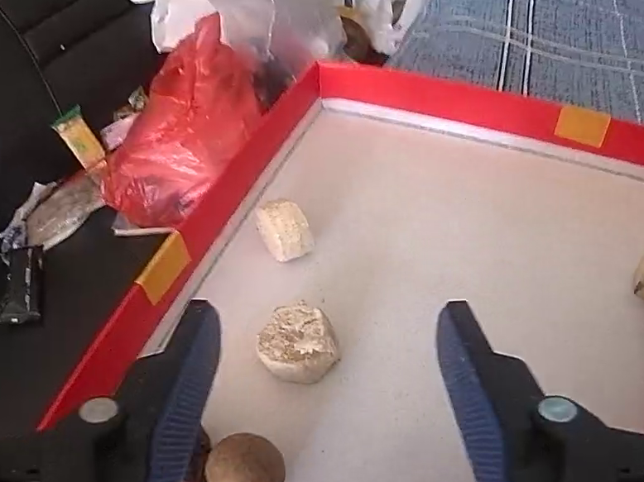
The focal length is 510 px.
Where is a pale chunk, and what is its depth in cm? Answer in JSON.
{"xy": [297, 344], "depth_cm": 15.3}
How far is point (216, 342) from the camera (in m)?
0.106
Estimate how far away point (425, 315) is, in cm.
17.3
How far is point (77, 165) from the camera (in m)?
0.804
